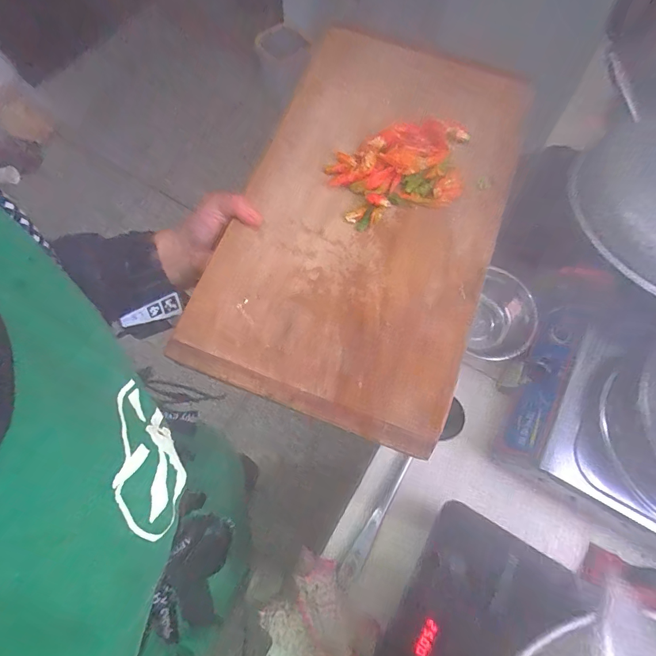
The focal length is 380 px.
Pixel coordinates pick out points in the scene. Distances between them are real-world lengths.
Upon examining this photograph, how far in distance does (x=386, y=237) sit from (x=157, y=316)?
23.7cm

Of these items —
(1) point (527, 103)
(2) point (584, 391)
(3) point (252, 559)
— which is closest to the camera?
(1) point (527, 103)

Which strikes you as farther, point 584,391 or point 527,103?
point 584,391

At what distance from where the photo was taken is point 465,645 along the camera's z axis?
452 millimetres

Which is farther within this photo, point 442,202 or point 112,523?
point 442,202

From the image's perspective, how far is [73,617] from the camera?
184 mm

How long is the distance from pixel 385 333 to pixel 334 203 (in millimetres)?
140

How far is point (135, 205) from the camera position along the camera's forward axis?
2.170ft

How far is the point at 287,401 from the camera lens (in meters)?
0.32

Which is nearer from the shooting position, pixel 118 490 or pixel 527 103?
pixel 118 490

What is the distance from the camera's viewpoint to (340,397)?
1.029 feet

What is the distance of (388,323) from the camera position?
33.3 centimetres

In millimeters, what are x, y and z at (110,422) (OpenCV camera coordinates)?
(-132, 57, 231)

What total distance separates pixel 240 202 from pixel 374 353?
187 millimetres

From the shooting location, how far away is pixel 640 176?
728 mm

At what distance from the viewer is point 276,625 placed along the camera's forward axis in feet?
1.62

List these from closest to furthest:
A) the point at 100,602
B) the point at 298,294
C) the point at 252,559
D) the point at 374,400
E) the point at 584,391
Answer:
the point at 100,602 → the point at 374,400 → the point at 298,294 → the point at 252,559 → the point at 584,391

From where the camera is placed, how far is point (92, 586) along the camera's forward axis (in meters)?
0.20

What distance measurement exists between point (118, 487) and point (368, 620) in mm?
434

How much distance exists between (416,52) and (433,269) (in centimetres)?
28.5

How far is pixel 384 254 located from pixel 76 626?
32.6 cm

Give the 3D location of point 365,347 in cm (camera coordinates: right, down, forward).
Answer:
(3.2, 1.7, 32.5)

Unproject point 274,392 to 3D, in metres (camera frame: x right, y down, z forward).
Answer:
(-0.045, 0.054, 0.317)
